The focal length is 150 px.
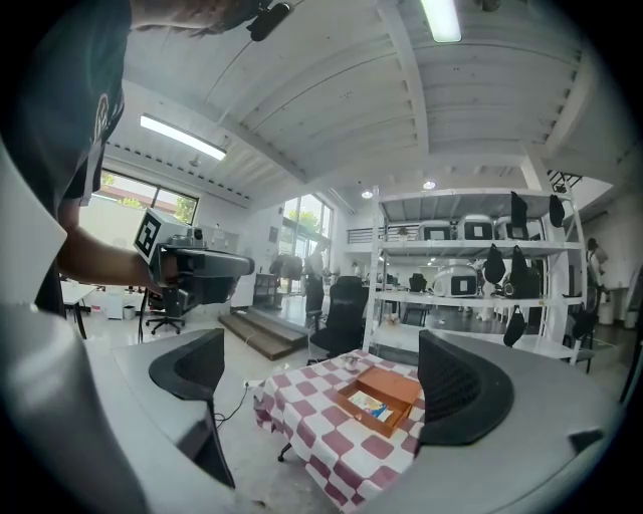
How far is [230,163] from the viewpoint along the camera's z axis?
223.3 cm

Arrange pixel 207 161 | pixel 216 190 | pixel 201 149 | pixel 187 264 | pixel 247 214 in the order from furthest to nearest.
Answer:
pixel 247 214 → pixel 216 190 → pixel 207 161 → pixel 201 149 → pixel 187 264

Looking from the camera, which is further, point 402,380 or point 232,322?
point 232,322

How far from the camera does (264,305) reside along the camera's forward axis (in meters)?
3.646

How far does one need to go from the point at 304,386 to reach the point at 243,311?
2.973 meters

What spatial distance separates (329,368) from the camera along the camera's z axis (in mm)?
696

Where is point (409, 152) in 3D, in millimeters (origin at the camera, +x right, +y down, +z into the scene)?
(1235, -1458, 1666)

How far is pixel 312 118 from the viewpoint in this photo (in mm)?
1448

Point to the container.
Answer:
(384,395)

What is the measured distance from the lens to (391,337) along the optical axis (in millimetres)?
1135

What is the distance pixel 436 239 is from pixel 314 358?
6.624 feet

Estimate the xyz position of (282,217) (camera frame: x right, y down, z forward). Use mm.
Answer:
(-1188, -1295, 4710)

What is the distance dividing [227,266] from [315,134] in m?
2.229

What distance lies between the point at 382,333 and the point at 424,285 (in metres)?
3.679

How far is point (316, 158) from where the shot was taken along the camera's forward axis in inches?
84.60

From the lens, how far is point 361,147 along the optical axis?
1824mm

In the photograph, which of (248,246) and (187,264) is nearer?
(187,264)

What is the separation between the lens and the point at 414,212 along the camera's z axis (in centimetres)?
143.4
